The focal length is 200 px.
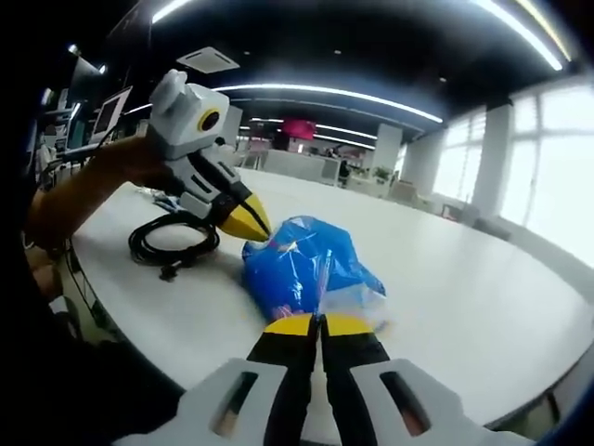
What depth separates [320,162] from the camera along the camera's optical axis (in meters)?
1.416

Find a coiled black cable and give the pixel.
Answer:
(171, 243)

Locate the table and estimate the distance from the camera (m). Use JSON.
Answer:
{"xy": [464, 269], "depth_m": 0.321}

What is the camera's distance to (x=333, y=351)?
72mm

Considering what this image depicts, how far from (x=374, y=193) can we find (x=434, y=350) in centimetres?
333.2

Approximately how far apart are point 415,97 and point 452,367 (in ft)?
14.269

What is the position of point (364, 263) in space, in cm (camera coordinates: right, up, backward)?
(6.8, -5.3, -27.5)

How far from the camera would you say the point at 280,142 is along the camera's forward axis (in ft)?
8.437

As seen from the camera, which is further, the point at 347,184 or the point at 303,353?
the point at 347,184

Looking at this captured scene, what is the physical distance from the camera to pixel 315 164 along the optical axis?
1.413m

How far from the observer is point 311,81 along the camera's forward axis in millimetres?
3245

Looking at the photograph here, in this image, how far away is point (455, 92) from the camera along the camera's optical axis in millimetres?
2224

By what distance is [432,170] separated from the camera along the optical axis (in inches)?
175.38

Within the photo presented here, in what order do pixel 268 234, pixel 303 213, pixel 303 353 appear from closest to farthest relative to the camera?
1. pixel 303 353
2. pixel 268 234
3. pixel 303 213

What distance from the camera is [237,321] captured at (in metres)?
0.131

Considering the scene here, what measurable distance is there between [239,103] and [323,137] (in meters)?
2.622

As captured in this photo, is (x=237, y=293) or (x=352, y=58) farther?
(x=352, y=58)

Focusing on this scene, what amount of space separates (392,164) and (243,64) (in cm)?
491.0

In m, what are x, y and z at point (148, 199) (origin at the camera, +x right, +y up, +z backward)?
(-0.377, 0.061, -0.322)
